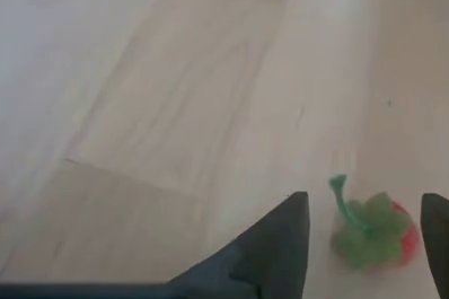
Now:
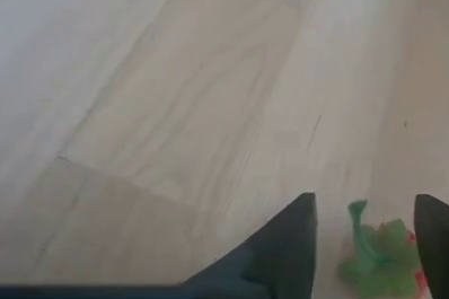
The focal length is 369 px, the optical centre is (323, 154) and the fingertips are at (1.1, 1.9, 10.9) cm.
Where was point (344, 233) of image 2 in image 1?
[334, 212]
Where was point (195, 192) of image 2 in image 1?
[194, 182]
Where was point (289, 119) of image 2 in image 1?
[275, 108]
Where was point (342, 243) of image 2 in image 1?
[333, 221]
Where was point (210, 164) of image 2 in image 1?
[205, 154]
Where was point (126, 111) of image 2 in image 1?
[123, 112]
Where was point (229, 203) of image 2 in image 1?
[227, 190]
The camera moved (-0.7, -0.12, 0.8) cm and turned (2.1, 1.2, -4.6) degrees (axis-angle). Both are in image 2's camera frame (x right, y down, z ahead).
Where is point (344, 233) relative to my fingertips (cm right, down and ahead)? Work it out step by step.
In image 1: (334, 212)
Lens distortion: small
With the camera's turn undone = (334, 212) rotated by (-2.1, -1.2, 4.6) degrees = (321, 226)
Shift in x = 321 - 344 = -23 px
Pixels from centre = 321 - 323 = -2 px
Depth = (focal length * move right - pixels from centre * move ahead) / shift = (369 * (-0.7) - (-2) * 0.8) / (-23) = (-258.3 - (-1.6)) / (-23) = -256.7 / (-23) = 11.2 cm
Right of the camera = (x - centre x) * depth / focal length = (344 - 323) * 11.2 / 369 = 0.6 cm
Down from the camera = (y - centre y) * depth / focal length = (233 - 154) * 11.2 / 369 = 2.4 cm
From the fingertips = (right, down, depth) - fingertips = (0.6, 2.4, 11.2) - (1.1, 1.9, 10.9) = (-0.5, 0.5, 0.3) cm
Would closing now pinch that exact spot? yes
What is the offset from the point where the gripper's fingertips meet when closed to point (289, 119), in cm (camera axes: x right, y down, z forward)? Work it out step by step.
In image 1: (275, 108)
Lens distortion: small
With the camera's turn undone = (275, 108) rotated by (-2.1, -1.2, 4.6) degrees = (271, 118)
Shift in x = 271 - 289 = -18 px
Pixels from centre = 271 - 323 = -52 px
Depth = (focal length * move right - pixels from centre * move ahead) / shift = (369 * (-0.7) - (-52) * 0.8) / (-18) = (-258.3 - (-41.6)) / (-18) = -216.7 / (-18) = 12.0 cm
Right of the camera = (x - centre x) * depth / focal length = (289 - 323) * 12.0 / 369 = -1.1 cm
Down from the camera = (y - centre y) * depth / focal length = (119 - 154) * 12.0 / 369 = -1.1 cm
From the fingertips = (right, down, depth) - fingertips = (-1.1, -1.1, 12.0) - (1.1, 1.9, 10.9) = (-2.2, -3.0, 1.1) cm
Would closing now pinch that exact spot? no
